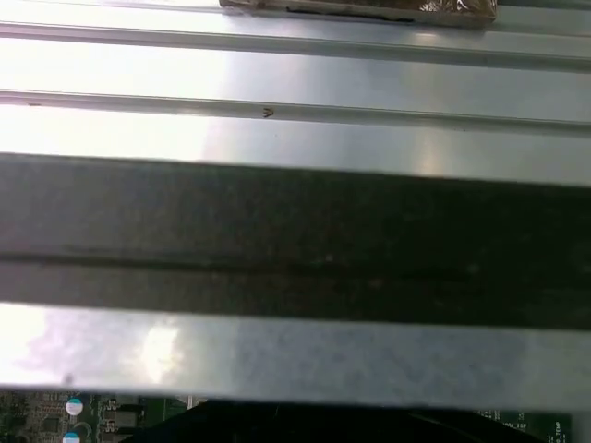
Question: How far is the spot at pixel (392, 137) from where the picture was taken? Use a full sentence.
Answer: The spot at pixel (392, 137) sits 21.1 centimetres from the camera.

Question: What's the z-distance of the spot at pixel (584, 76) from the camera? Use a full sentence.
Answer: The spot at pixel (584, 76) appears at a camera distance of 21.6 centimetres.

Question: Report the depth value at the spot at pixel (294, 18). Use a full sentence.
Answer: The distance from the camera to the spot at pixel (294, 18) comes out to 21.3 centimetres.

